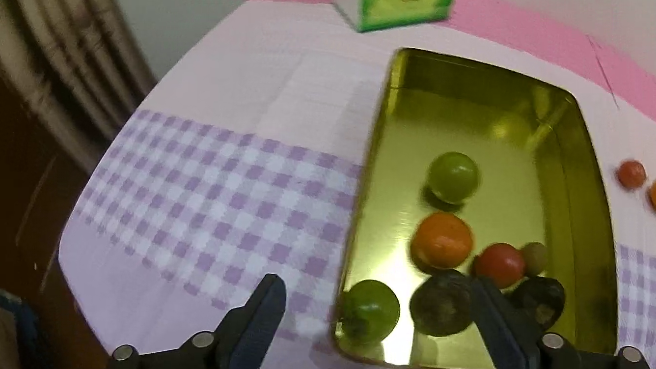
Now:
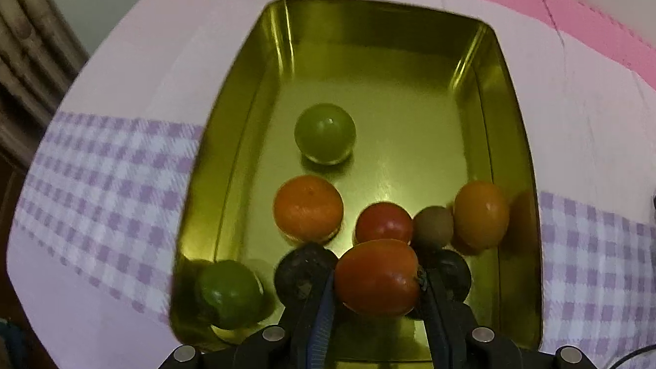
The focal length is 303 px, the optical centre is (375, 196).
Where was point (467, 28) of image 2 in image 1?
[551, 95]
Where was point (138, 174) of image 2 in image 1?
[255, 190]
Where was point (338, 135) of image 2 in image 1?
[468, 181]
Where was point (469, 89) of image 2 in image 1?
[549, 147]
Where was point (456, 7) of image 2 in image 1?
[534, 69]
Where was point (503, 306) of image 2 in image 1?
[578, 326]
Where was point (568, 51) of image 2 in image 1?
[622, 114]
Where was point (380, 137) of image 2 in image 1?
[488, 185]
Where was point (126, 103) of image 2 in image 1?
[232, 116]
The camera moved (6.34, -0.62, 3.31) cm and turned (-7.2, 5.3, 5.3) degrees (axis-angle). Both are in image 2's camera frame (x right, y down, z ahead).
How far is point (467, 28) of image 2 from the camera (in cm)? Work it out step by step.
Same point in image 1: (551, 95)
Lens distortion: too large to triangulate
Estimated depth ≈ 20.3 cm
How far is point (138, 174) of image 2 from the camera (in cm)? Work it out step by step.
Same point in image 1: (255, 190)
Lens distortion: too large to triangulate
Estimated depth ≈ 17.4 cm
